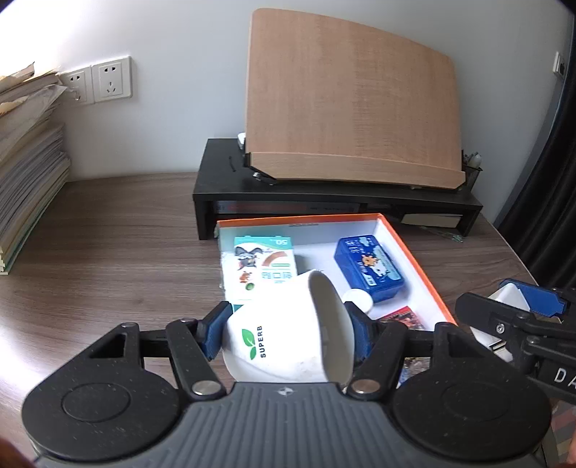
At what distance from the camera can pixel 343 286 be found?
326 millimetres

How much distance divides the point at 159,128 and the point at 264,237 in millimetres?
326

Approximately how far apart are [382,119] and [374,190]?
118mm

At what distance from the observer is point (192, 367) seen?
2.65 inches

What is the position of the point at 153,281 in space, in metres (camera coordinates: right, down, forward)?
(-0.166, 0.057, 0.301)

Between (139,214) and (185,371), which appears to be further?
(139,214)

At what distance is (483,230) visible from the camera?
0.483 m

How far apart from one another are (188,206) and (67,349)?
0.288 m

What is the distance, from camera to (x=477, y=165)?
0.499 metres

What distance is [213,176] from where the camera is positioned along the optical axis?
353mm

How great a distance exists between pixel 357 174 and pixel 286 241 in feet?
0.461

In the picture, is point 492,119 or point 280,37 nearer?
point 280,37

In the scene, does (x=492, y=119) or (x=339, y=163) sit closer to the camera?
(x=339, y=163)

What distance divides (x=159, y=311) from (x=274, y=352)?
0.226m

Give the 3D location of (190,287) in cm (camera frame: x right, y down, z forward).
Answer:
(-11.5, 6.3, 30.2)

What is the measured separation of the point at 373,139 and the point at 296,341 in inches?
14.16

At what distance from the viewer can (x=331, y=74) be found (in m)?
0.345

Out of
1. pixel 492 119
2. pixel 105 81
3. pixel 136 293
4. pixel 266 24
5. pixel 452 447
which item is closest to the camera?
pixel 452 447

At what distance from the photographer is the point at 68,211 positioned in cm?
38.0

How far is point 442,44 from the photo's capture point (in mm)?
398

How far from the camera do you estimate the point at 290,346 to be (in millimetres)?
94

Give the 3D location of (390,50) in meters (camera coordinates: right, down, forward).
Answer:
(0.171, -0.311, 0.354)

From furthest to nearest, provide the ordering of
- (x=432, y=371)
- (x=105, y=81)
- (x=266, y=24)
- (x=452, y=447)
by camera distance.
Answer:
(x=105, y=81) → (x=266, y=24) → (x=432, y=371) → (x=452, y=447)
